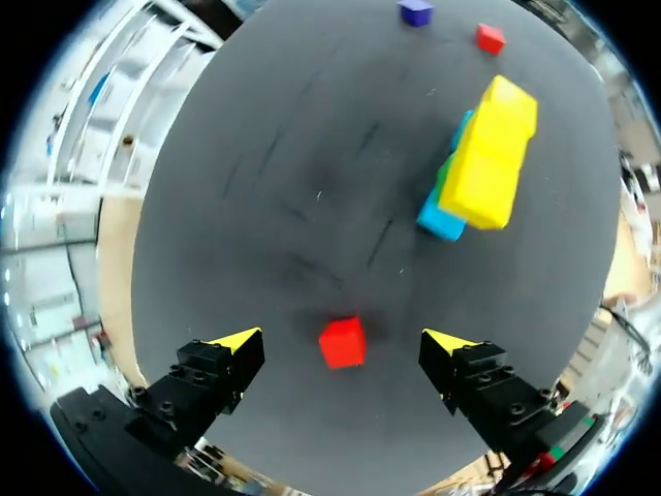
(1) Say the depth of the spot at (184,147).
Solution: The depth is 20.9cm.
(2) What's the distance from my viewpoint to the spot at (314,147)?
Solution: Its depth is about 18.0cm.
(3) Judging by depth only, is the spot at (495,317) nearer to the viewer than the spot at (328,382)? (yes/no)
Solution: Yes.
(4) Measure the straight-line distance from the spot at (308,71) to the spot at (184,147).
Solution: Roughly 18.5cm.
